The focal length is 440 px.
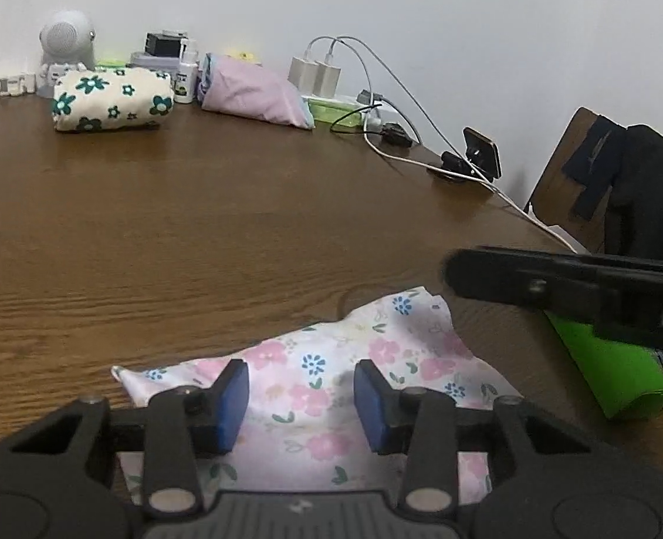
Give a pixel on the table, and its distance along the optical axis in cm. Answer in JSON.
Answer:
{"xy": [125, 225], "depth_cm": 28.0}

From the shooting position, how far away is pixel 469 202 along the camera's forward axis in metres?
0.511

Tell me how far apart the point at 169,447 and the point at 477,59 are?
103.3 cm

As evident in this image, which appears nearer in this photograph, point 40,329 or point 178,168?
point 40,329

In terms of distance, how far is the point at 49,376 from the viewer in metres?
0.164

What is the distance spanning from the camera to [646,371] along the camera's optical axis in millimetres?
242

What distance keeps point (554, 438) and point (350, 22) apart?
803mm

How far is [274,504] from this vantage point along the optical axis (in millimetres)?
60

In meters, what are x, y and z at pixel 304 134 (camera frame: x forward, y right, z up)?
(0.566, -0.035, 0.182)

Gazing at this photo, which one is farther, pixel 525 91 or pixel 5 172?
pixel 525 91

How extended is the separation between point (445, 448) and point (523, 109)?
1.176m

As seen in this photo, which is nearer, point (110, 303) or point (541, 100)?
point (110, 303)

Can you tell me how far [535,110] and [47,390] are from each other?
1.241m

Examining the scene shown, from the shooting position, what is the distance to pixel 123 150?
38.9 centimetres

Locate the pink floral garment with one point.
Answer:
[331,373]

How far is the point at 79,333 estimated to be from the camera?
0.191 m

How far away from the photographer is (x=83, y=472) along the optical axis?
6.0 centimetres

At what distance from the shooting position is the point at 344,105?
0.661m

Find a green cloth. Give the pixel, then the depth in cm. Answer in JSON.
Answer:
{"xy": [614, 367], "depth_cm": 25.3}

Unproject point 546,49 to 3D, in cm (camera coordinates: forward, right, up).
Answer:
(94.9, 58.6, 58.6)
